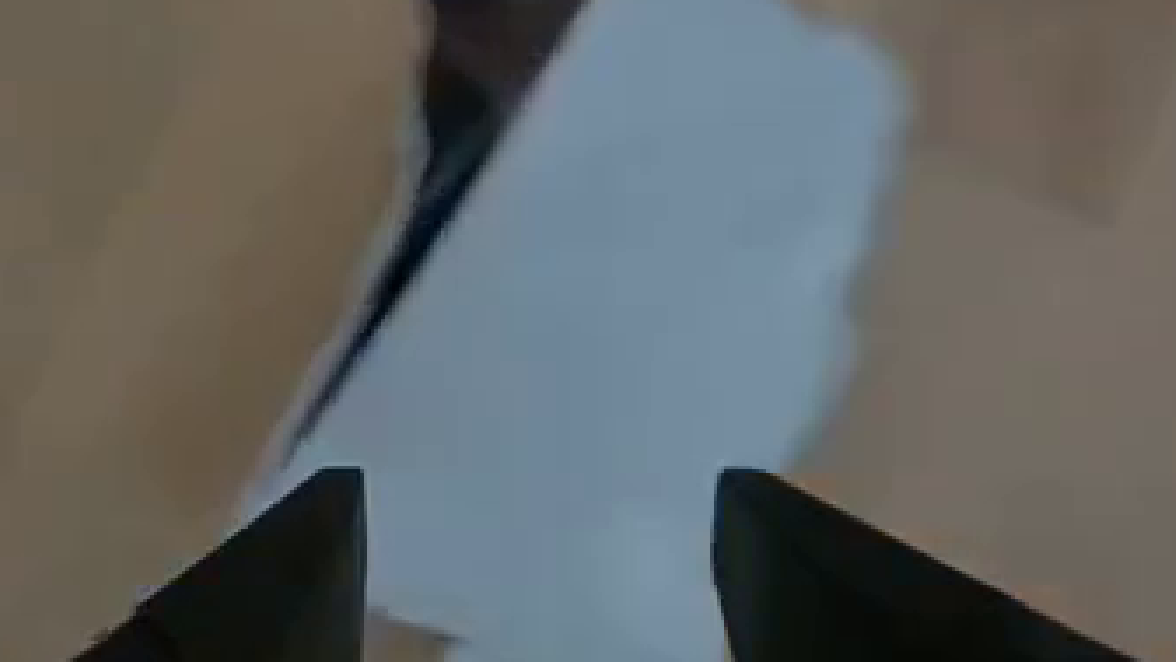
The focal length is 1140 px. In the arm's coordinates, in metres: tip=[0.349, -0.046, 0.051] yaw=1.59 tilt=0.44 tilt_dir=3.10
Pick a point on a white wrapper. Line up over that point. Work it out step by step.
White wrapper: pixel (638, 338)
Spot straight below the gripper: (517, 500)
Error right in the picture ≈ 0.017 m
Error up in the picture ≈ 0.022 m
Picture right, in the arm's axes = (cos(yaw), sin(yaw)) = (cos(1.59), sin(1.59)) = (-0.019, 1.000)
Picture up, in the arm's axes = (-sin(yaw), cos(yaw)) = (-1.000, -0.019)
Move = error right × picture right + error up × picture up = 0.017 × (-0.019, 1.000) + 0.022 × (-1.000, -0.019) = (-0.022, 0.017) m
New position = tip + move = (0.349, -0.046) + (-0.022, 0.017) = (0.327, -0.029) m
Length of the move = √((-0.022)² + 0.017²) = 0.028 m
Lined up already (within 0.02 m)? 0.028 ≥ 0.02, so no
